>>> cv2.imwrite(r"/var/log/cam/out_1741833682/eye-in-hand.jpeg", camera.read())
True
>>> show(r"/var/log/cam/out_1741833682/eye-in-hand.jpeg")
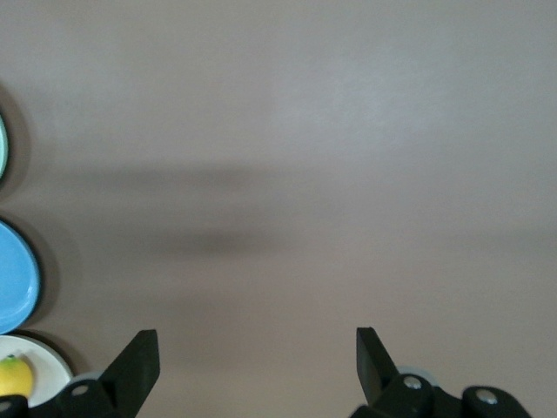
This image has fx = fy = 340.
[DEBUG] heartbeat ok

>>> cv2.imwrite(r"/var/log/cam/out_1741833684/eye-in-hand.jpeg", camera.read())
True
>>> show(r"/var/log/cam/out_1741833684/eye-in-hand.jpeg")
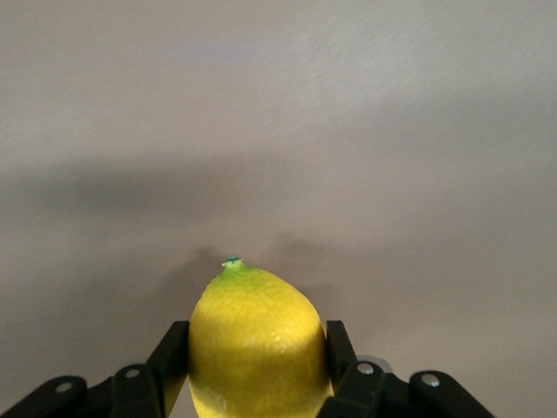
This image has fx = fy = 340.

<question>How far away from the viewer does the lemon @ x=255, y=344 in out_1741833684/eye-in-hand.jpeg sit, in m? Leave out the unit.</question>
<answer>0.13</answer>
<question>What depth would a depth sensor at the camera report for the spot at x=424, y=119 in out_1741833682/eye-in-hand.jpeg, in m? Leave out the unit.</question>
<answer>0.45</answer>
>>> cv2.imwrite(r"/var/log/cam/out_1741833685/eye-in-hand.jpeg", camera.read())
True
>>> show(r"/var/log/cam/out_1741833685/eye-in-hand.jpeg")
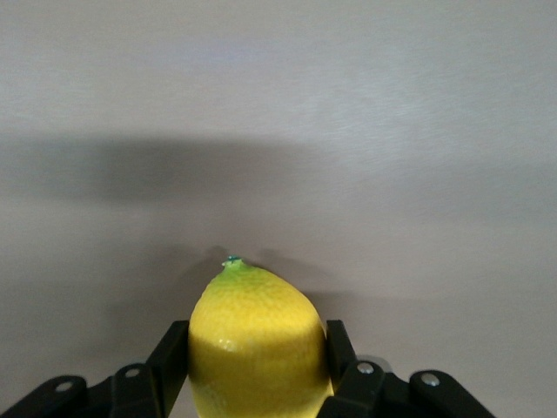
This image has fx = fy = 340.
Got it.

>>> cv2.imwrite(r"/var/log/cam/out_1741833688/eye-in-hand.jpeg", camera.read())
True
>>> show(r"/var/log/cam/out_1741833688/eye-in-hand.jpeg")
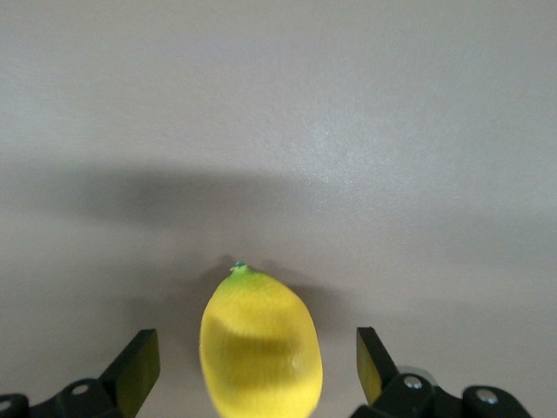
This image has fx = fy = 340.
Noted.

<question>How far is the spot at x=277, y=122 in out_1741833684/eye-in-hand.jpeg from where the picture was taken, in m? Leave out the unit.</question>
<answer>0.18</answer>
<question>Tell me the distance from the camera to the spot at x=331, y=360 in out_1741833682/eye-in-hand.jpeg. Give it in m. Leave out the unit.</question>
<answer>0.54</answer>
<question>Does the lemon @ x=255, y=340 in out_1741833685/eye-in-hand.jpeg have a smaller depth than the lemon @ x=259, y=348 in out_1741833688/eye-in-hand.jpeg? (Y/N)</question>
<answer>Y.</answer>
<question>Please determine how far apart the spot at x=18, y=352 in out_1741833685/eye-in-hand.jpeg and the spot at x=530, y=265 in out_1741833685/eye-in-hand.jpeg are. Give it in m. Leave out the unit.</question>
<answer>0.28</answer>
